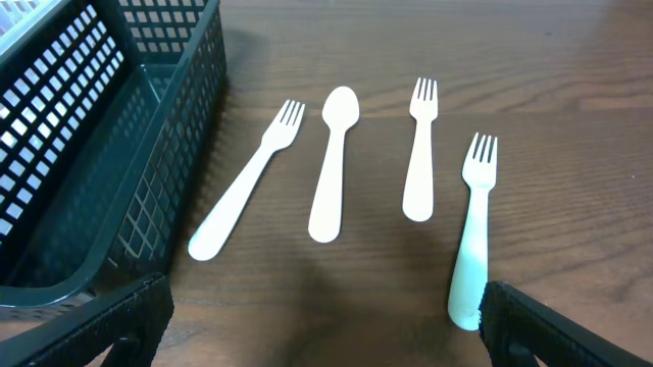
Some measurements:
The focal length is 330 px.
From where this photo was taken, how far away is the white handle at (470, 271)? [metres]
0.22 meters

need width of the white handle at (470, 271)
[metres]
0.02 meters

